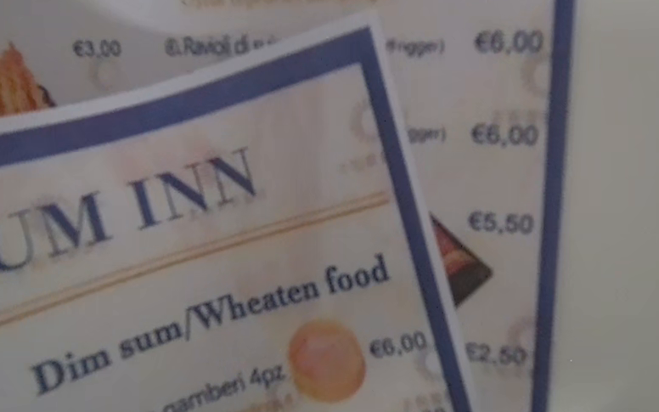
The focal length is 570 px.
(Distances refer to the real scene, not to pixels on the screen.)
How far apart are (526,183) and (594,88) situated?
0.050ft

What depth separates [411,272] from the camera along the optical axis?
0.301 feet

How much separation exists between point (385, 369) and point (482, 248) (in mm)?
26

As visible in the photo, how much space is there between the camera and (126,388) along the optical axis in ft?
0.305

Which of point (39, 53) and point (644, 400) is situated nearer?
point (644, 400)

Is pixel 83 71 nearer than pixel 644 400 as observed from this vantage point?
No

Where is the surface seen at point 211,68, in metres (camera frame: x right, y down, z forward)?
(-0.019, -0.021, 0.094)

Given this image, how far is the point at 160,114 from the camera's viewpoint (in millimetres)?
94

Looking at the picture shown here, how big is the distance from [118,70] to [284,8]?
0.034 m

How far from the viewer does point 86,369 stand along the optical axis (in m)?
0.091

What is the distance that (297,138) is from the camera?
94mm

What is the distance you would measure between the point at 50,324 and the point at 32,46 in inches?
1.98

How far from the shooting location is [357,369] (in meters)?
0.097

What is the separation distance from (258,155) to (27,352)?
0.043 metres

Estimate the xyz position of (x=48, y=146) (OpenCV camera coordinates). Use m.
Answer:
(-0.042, -0.008, 0.090)

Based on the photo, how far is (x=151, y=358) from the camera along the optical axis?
0.094 metres

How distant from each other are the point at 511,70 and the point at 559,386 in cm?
4.4

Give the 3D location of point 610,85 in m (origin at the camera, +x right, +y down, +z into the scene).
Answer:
(0.038, -0.015, 0.073)

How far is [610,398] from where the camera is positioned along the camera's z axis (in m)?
0.080

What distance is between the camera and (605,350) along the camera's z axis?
0.260ft
